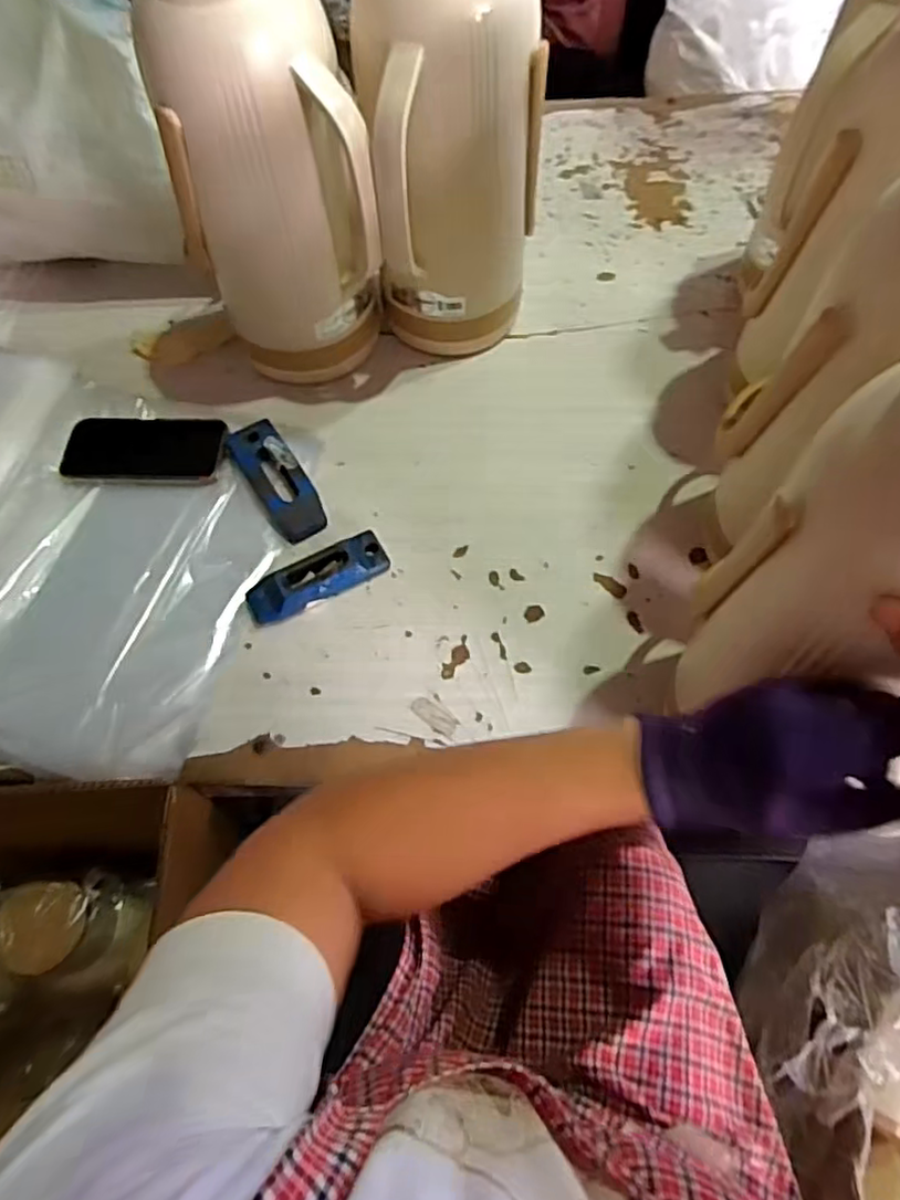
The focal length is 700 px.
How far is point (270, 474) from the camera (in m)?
0.69
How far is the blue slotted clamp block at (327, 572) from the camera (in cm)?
65.6
